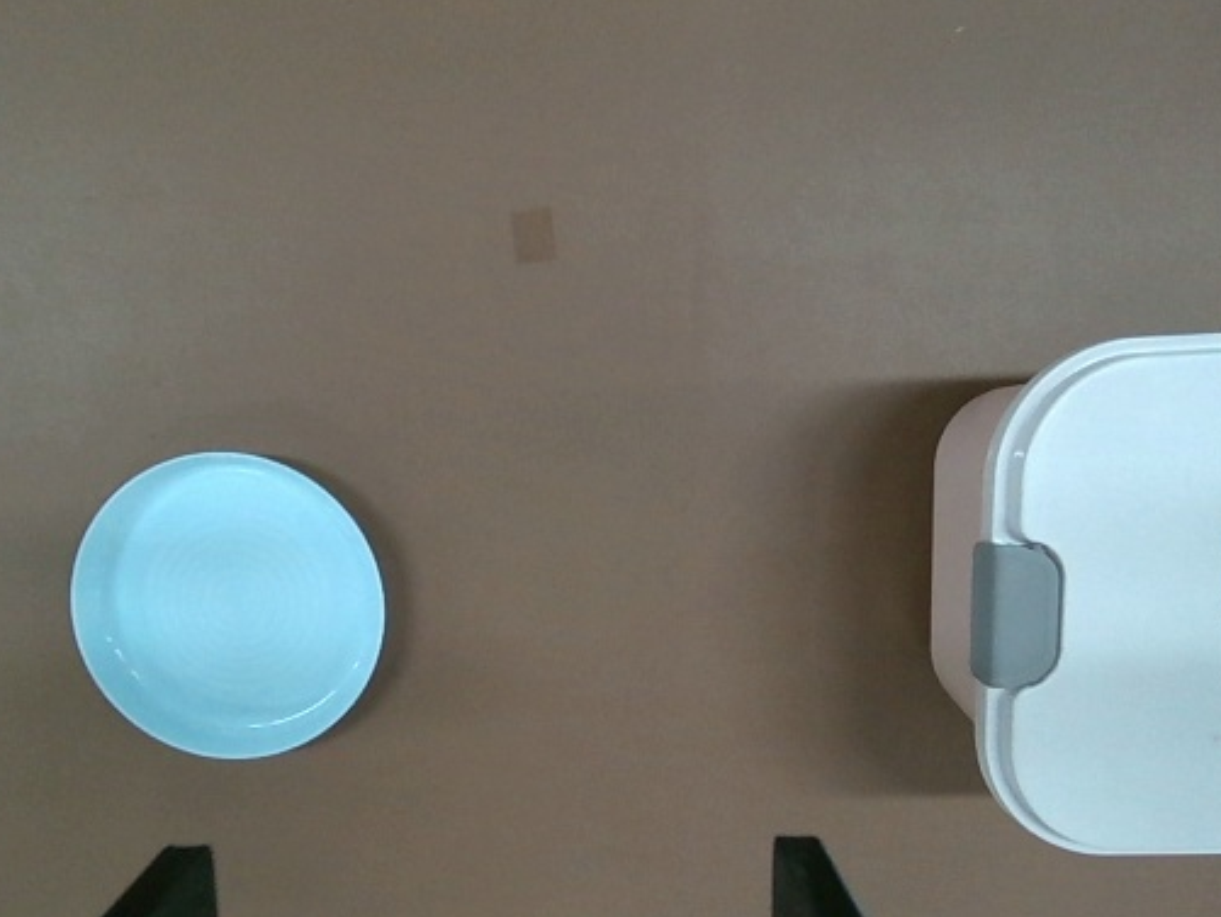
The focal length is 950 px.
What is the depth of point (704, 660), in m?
0.573
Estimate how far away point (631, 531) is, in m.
0.562
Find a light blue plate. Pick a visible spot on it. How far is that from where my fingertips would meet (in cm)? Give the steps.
Where the fingertips would meet: at (500, 860), depth ≈ 16.4 cm
Light blue plate: at (224, 580), depth ≈ 56.7 cm
Forward = object depth − fingertip depth = 56.7 − 16.4 = 40.3 cm
Right of the fingertips ≈ -19.1 cm
Down from the fingertips ≈ -1.7 cm
Total distance = √(forward² + right² + down²) = √(40.3² + (-19.1)² + (-1.7)²) = 44.6 cm
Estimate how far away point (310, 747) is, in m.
0.582
